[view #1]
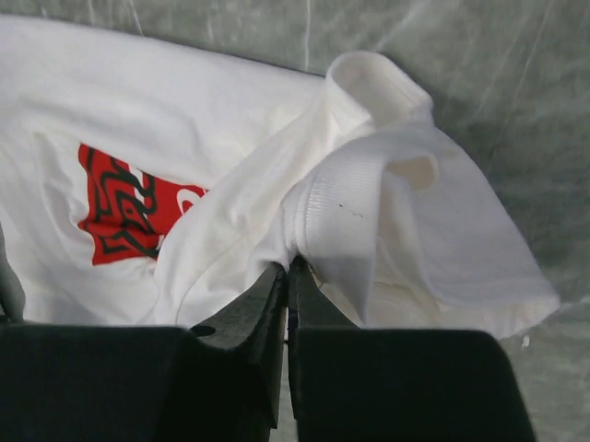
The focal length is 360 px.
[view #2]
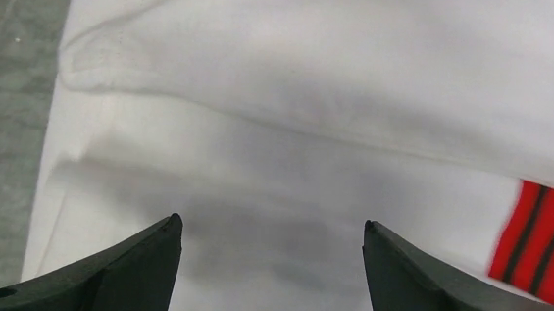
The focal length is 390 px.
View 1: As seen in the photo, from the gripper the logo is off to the left.
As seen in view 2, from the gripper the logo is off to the right.
